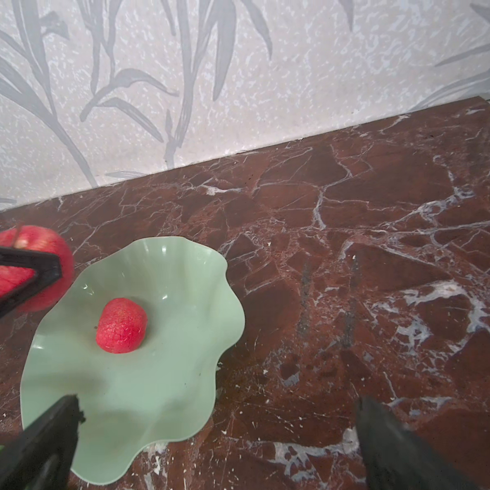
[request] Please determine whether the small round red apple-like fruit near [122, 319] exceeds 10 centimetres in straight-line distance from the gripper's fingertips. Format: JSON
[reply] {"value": true}
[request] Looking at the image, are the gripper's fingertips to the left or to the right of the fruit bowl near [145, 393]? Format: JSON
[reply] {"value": "right"}
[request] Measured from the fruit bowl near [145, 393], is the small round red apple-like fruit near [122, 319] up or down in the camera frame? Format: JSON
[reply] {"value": "up"}
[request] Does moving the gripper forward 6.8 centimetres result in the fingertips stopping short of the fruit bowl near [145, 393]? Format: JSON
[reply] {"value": true}
